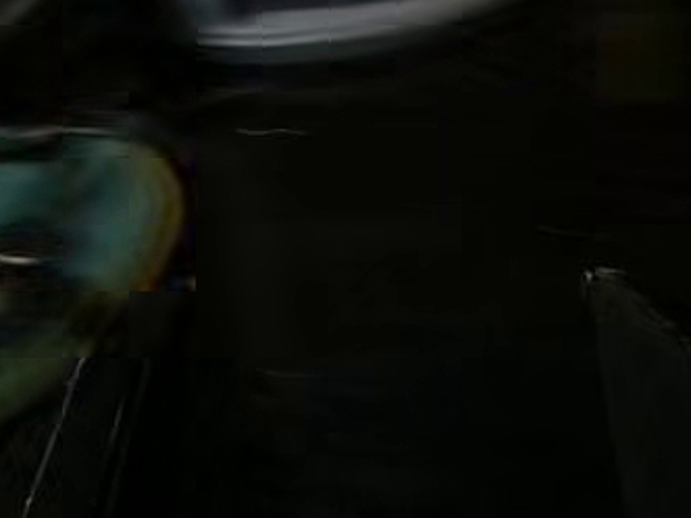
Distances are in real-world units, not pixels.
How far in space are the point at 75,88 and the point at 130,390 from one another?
343 millimetres

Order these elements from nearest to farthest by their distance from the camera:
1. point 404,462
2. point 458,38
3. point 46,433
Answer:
point 46,433, point 404,462, point 458,38

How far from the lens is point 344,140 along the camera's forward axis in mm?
346

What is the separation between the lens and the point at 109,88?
1.324 ft

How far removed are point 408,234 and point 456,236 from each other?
0.052 ft

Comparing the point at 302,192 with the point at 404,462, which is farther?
the point at 302,192

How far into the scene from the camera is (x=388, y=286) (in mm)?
252

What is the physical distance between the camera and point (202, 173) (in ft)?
1.095

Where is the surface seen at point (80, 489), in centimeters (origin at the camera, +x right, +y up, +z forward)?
(-2.3, -1.9, 7.3)

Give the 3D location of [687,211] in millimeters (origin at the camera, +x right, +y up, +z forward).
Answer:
(107, 15, 263)

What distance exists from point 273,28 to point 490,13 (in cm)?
11.8

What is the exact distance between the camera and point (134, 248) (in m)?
0.246

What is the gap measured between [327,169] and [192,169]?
57 mm

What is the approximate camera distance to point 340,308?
24.5cm

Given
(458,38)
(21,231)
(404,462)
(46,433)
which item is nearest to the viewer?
(46,433)

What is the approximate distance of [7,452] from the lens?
7.7 cm

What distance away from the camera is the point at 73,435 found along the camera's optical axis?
0.254 feet

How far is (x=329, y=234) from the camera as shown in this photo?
282 millimetres

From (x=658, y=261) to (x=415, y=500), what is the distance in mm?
108

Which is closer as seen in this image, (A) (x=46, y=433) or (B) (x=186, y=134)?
(A) (x=46, y=433)

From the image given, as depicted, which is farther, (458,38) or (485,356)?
(458,38)

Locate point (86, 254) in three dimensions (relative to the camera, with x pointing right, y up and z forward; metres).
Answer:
(-0.078, 0.002, 0.251)

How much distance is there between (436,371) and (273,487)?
0.169 ft
